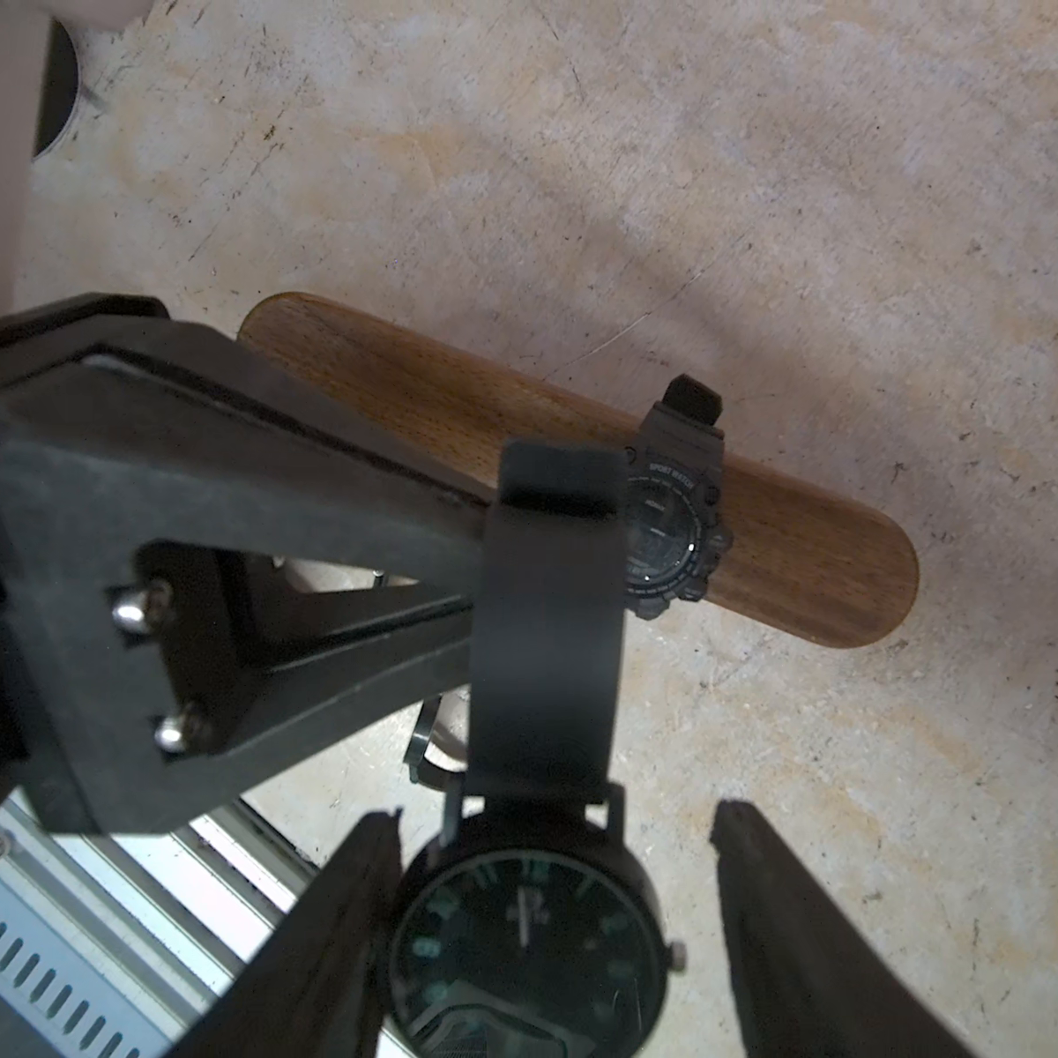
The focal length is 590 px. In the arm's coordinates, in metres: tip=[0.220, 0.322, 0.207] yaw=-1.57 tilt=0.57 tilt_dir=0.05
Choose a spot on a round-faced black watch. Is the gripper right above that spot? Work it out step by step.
Round-faced black watch: pixel (528, 954)
Where the gripper would land: (554, 858)
Error right in the picture ≈ -0.002 m
Error up in the picture ≈ -0.005 m
Picture right, in the arm's axes = (cos(yaw), sin(yaw)) = (cos(-1.57), sin(-1.57)) = (0.001, -1.000)
Picture up, in the arm's axes = (-sin(yaw), cos(yaw)) = (1.000, 0.001)
Move = error right * picture right + error up * picture up = -0.002 * (0.001, -1.000) + (-0.005) * (1.000, 0.001) = (-0.005, 0.002) m
New position = tip + move = (0.220, 0.322) + (-0.005, 0.002) = (0.215, 0.324) m
Distance to move = sqrt((-0.005)^2 + 0.002^2) = 0.005 m
Lined up (within 0.02 m)? 0.005 < 0.02, so yes
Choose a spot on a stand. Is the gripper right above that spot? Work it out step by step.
Stand: pixel (799, 559)
Where the gripper would land: (554, 858)
Error right in the picture ≈ 0.082 m
Error up in the picture ≈ 0.050 m
Picture right, in the arm's axes = (cos(yaw), sin(yaw)) = (cos(-1.57), sin(-1.57)) = (0.001, -1.000)
Picture up, in the arm's axes = (-sin(yaw), cos(yaw)) = (1.000, 0.001)
Move = error right * picture right + error up * picture up = 0.082 * (0.001, -1.000) + 0.050 * (1.000, 0.001) = (0.050, -0.082) m
New position = tip + move = (0.220, 0.322) + (0.050, -0.082) = (0.270, 0.240) m
Distance to move = sqrt(0.050^2 + (-0.082)^2) = 0.096 m
Lined up (within 0.02 m)? 0.096 >= 0.02, so no
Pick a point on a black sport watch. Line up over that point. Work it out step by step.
Black sport watch: pixel (671, 532)
Where the gripper would land: (554, 858)
Error right in the picture ≈ 0.035 m
Error up in the picture ≈ 0.057 m
Picture right, in the arm's axes = (cos(yaw), sin(yaw)) = (cos(-1.57), sin(-1.57)) = (0.001, -1.000)
Picture up, in the arm's axes = (-sin(yaw), cos(yaw)) = (1.000, 0.001)
Move = error right * picture right + error up * picture up = 0.035 * (0.001, -1.000) + 0.057 * (1.000, 0.001) = (0.057, -0.035) m
New position = tip + move = (0.220, 0.322) + (0.057, -0.035) = (0.277, 0.287) m
Distance to move = sqrt(0.057^2 + (-0.035)^2) = 0.067 m
Lined up before moving (within 0.02 m)? 0.067 >= 0.02, so no
